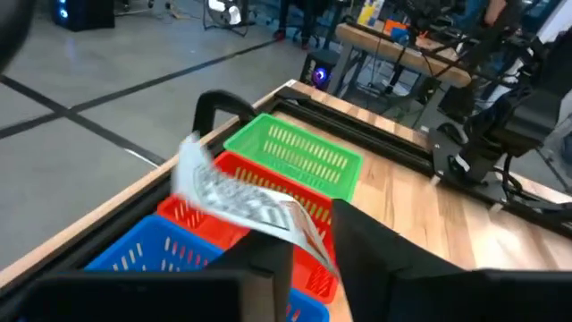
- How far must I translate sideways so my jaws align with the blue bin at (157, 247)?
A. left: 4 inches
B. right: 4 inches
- A
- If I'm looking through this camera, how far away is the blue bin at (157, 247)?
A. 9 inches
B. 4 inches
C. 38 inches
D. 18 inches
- A
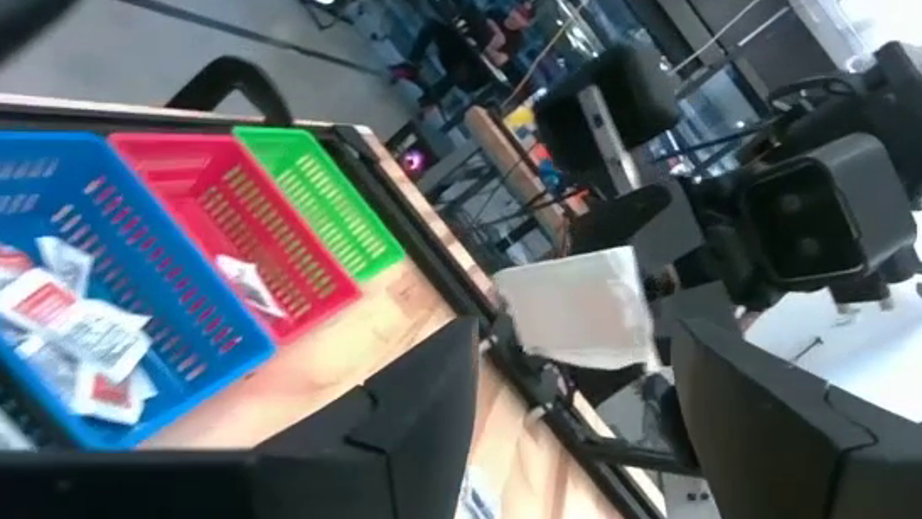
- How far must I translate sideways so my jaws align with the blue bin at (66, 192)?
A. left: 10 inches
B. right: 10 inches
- A
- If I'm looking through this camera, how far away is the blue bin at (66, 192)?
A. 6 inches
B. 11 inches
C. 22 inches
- B
